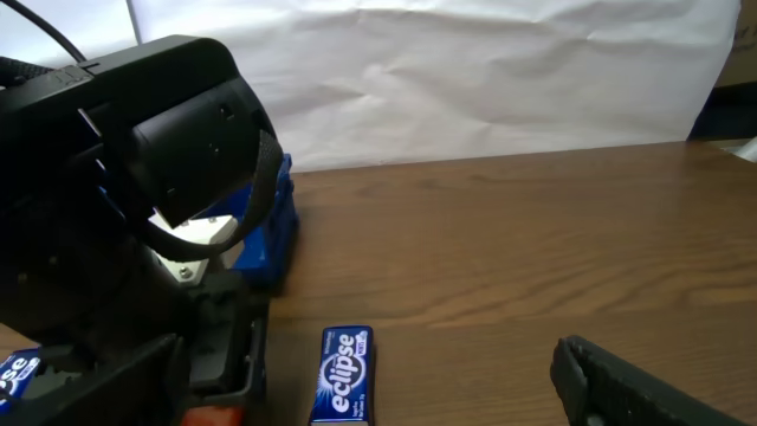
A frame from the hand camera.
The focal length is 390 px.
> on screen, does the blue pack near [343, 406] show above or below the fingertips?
below
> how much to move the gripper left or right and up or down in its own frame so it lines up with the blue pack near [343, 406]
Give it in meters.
left by 0.022 meters, down by 0.146 meters
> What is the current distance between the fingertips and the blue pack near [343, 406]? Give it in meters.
0.170 meters
